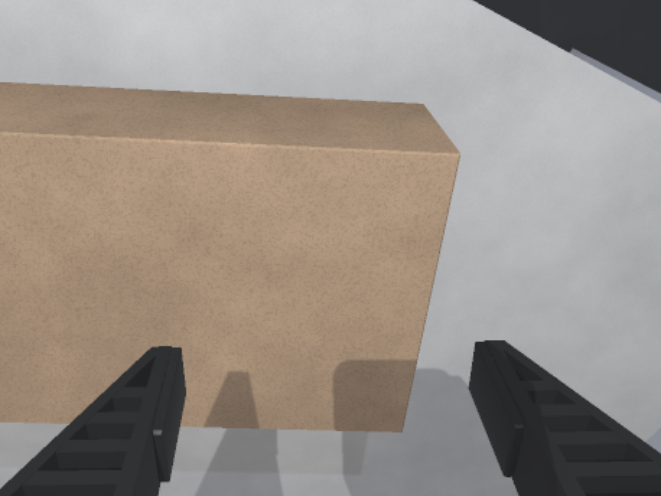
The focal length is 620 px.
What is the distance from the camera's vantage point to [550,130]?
28.7cm

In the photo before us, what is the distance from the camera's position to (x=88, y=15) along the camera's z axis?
24.0cm

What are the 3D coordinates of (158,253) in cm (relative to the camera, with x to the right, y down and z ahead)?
(-6.5, 0.2, 23.2)

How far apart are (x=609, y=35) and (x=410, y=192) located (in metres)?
0.897

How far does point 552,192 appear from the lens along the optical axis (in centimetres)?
30.4

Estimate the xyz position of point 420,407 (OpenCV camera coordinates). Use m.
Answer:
(0.051, 0.091, 0.368)

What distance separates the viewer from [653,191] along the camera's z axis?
30.9cm

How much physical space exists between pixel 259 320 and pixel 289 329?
13 millimetres

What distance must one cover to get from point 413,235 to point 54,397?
0.167 meters

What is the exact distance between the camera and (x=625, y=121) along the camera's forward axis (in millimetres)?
289

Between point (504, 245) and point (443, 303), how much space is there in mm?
43

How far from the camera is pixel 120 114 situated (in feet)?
0.747

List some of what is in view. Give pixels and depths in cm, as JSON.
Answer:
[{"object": "box", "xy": [126, 250], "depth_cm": 23.0}]

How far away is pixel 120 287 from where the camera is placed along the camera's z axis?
0.238 m

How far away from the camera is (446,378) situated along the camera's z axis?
35.9 cm
